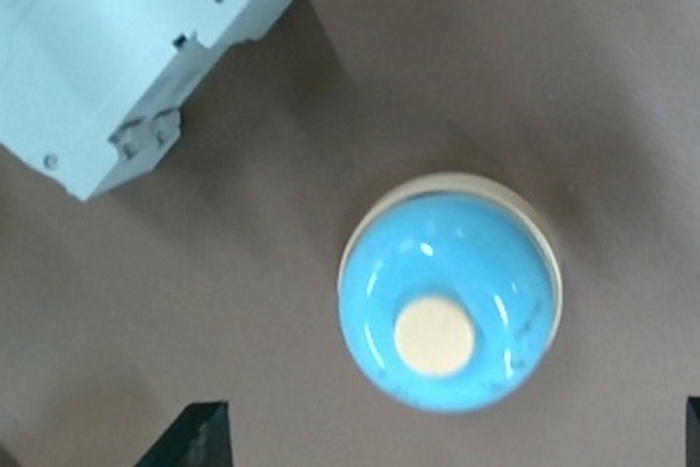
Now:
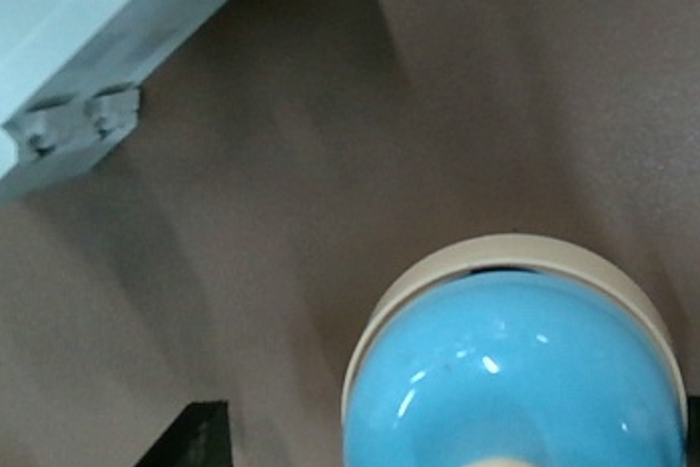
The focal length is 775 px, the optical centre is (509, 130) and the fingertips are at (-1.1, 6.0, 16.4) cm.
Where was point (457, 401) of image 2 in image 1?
[404, 273]
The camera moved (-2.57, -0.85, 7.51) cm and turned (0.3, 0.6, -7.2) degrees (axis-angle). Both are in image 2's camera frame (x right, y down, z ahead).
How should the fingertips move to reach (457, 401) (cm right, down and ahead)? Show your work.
Match in image 1: (404, 273)
Lens distortion: small
With the camera's turn undone = (404, 273) rotated by (-0.3, -0.6, 7.2) degrees = (378, 263)
Shift in y = 263 - 401 = -138 px
Pixels from centre = 263 - 130 = 133 px
Depth = (focal length * move down - pixels from centre * move ahead) / shift = (775 * (-0.85) - 133 * 7.51) / (-138) = (-658.75 - 998.83) / (-138) = -1657.58 / (-138) = 12.0 cm
Right of the camera = (x - centre x) * depth / focal length = (457 - 509) * 12.0 / 775 = -0.8 cm
Down from the camera = (y - centre y) * depth / focal length = (401 - 130) * 12.0 / 775 = 4.2 cm
From the fingertips = (right, down, depth) - fingertips = (-0.8, 4.2, 12.0) - (-1.1, 6.0, 16.4) = (0.3, -1.8, -4.4) cm
Would closing now pinch that exact spot? no
